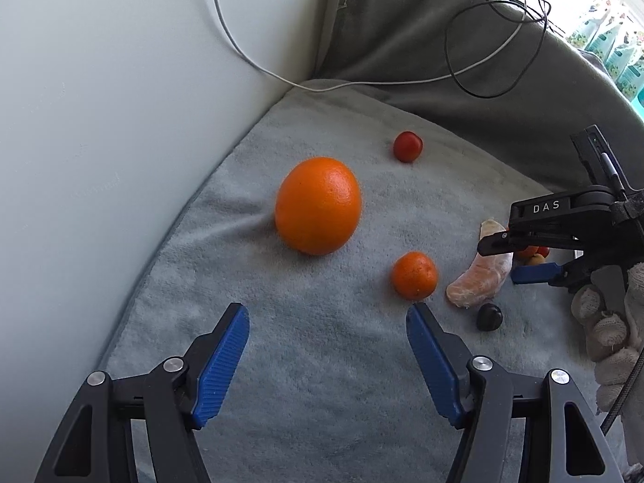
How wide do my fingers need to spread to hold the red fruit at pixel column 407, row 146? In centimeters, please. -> 3.1cm
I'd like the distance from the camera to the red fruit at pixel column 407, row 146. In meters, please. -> 0.281m
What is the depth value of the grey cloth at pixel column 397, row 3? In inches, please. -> 9.9in
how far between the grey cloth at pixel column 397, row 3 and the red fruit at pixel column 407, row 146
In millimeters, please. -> 185mm
